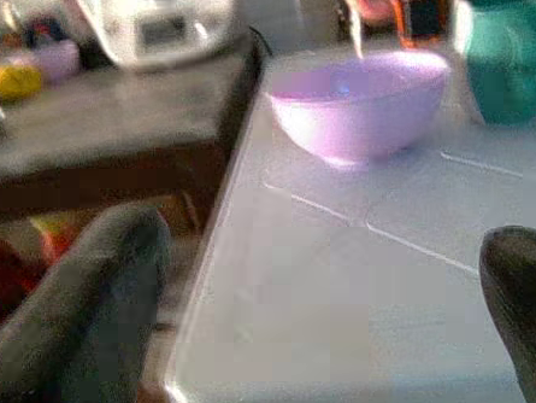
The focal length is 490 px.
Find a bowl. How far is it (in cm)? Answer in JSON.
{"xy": [357, 106], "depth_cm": 32.1}
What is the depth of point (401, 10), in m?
0.724
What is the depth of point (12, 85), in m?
0.903
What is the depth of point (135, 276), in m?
0.081
